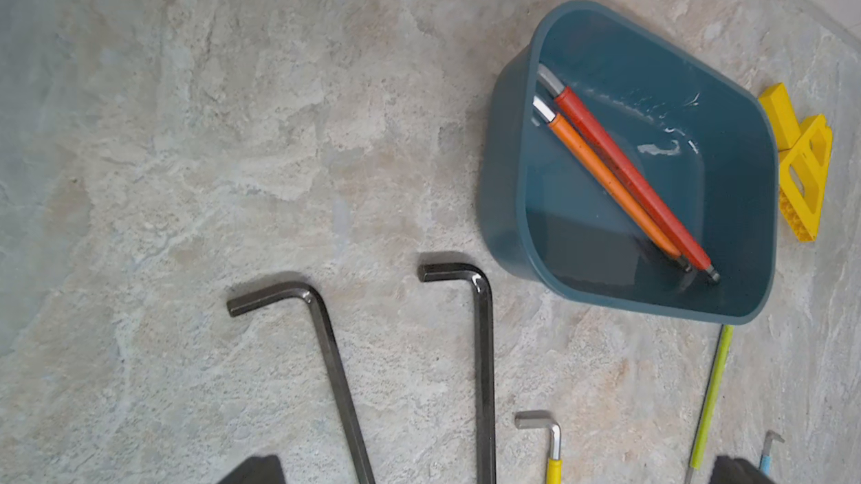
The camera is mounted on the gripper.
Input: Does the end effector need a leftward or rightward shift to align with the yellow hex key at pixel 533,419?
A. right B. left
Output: A
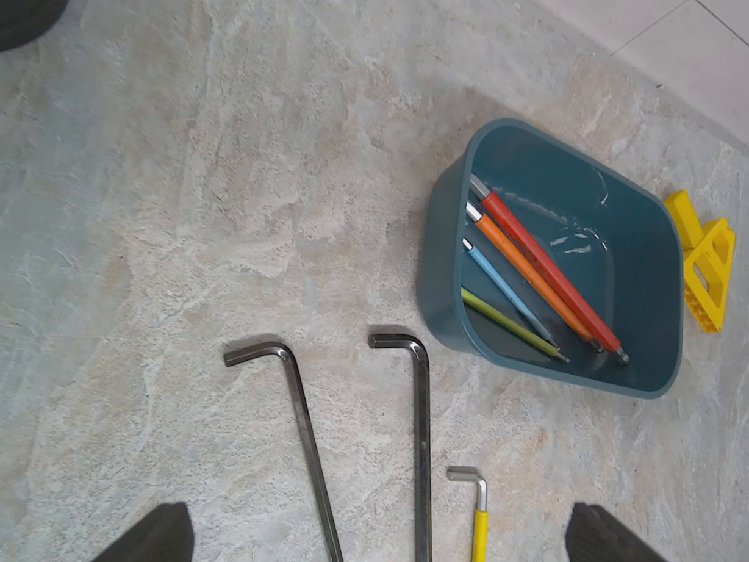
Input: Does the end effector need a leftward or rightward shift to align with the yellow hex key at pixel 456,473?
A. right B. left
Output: A
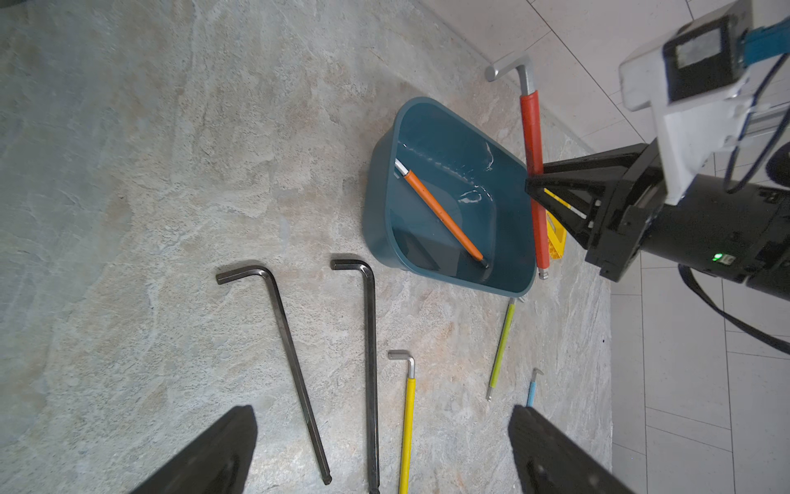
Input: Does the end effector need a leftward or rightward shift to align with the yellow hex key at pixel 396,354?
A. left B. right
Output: B
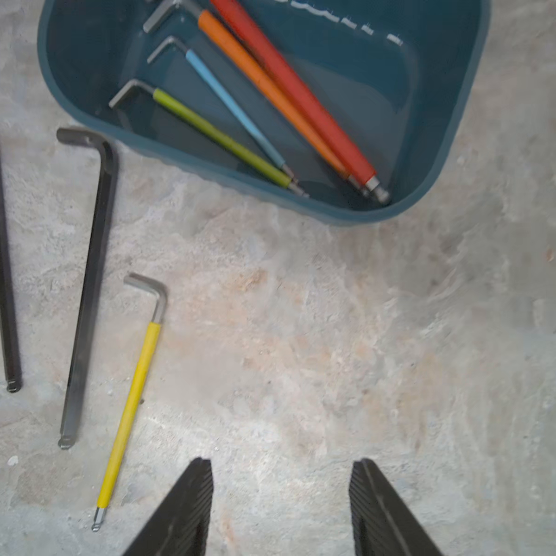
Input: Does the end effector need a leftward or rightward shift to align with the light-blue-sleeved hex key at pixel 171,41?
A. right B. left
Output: B
